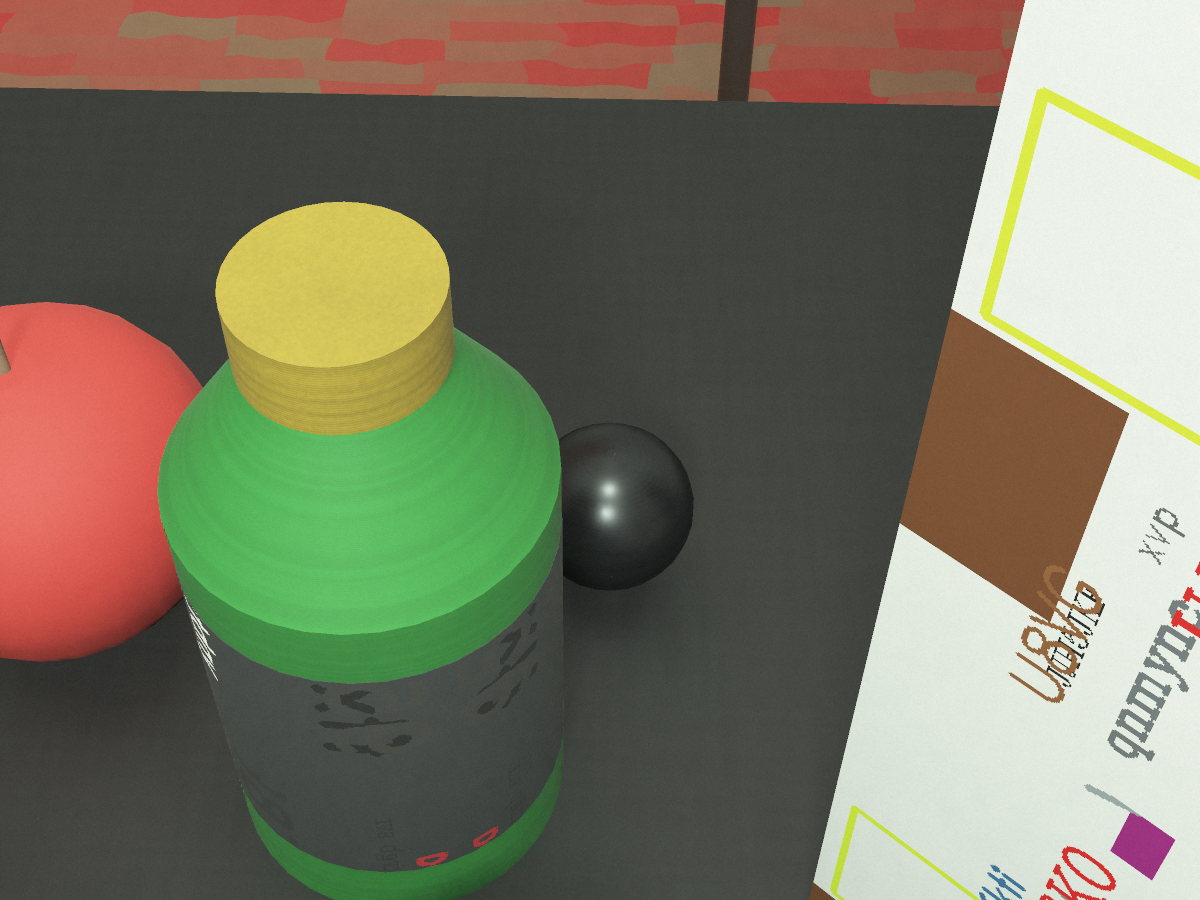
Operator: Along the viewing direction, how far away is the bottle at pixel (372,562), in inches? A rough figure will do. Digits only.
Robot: 9
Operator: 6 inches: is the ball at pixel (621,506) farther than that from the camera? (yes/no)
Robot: yes
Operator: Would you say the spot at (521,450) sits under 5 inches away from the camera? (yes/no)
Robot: no
